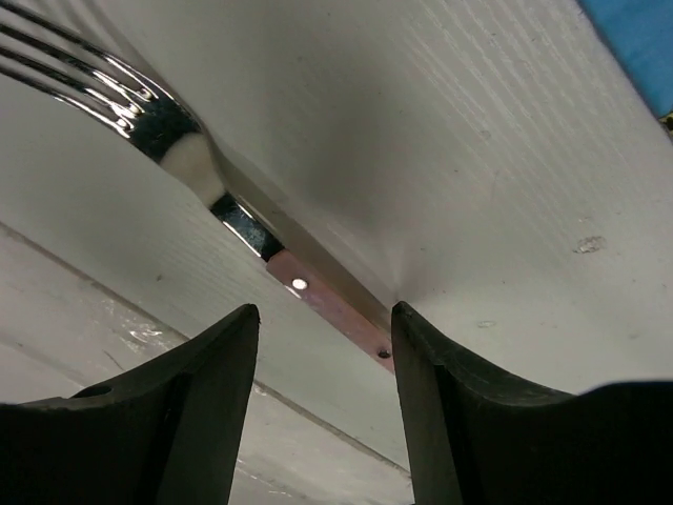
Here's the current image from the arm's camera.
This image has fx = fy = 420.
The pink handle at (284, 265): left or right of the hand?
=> left
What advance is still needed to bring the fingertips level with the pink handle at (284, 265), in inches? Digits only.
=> 0.4
